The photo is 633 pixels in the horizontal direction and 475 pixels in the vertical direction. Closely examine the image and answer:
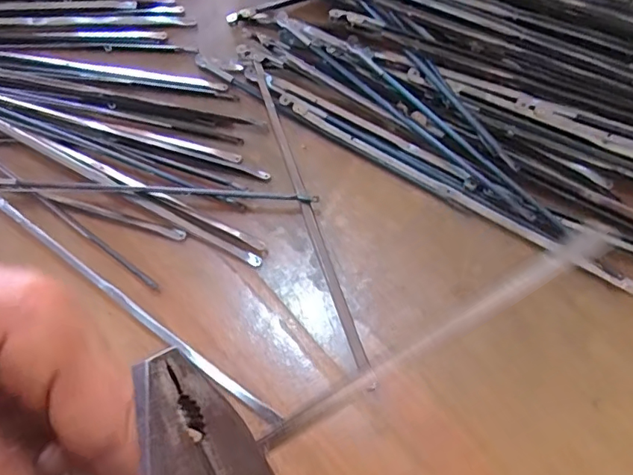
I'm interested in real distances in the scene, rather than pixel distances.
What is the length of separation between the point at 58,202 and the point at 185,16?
138 millimetres

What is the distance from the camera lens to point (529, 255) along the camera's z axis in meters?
0.241

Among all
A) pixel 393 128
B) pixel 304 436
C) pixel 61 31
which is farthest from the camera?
pixel 61 31

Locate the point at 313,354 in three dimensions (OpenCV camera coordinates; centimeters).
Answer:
(-0.1, 5.0, 22.5)

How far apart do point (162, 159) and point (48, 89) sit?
8.2 centimetres

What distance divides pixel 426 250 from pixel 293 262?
0.062m

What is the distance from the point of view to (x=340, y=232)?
24.8 centimetres

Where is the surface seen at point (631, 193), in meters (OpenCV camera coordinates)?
(0.151, -0.021, 0.249)

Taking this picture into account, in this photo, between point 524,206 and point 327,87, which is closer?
point 524,206

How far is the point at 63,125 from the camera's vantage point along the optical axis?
272mm

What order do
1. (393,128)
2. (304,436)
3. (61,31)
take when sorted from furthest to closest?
(61,31)
(393,128)
(304,436)

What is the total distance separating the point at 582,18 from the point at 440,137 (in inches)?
3.69

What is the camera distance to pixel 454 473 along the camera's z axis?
20.1 cm

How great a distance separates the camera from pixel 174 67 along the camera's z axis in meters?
0.297

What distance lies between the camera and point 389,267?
23.9 centimetres

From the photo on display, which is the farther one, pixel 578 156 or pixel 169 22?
pixel 169 22

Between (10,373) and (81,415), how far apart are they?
0.068 ft

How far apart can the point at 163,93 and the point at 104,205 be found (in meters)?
0.075

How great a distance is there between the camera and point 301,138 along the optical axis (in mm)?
271

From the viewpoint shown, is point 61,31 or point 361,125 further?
point 61,31

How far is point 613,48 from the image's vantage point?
259mm

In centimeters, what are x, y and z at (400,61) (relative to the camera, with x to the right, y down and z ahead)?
(4.3, -9.0, 26.8)

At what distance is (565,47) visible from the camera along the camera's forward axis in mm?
262
